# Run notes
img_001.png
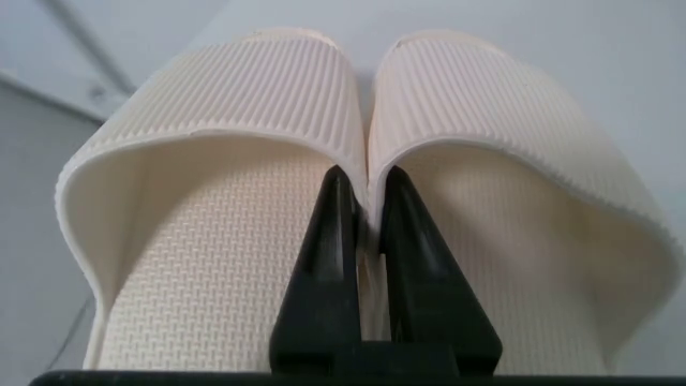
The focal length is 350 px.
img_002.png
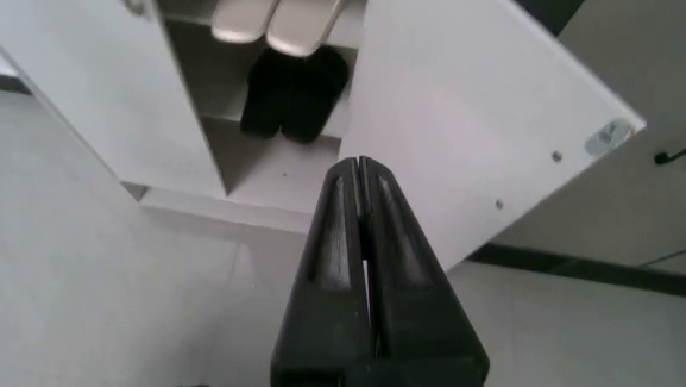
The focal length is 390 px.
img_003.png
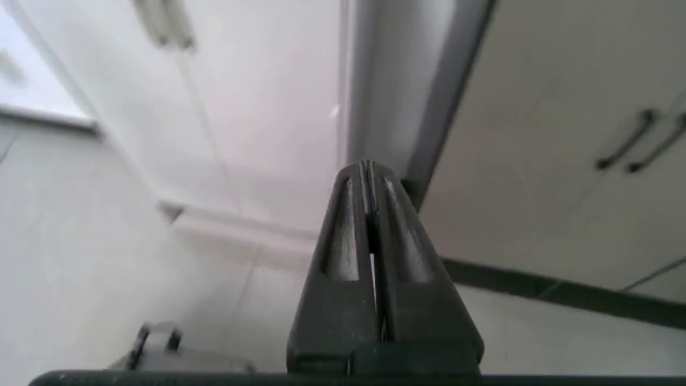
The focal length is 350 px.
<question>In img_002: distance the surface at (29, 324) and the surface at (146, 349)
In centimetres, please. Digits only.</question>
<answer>26.1</answer>
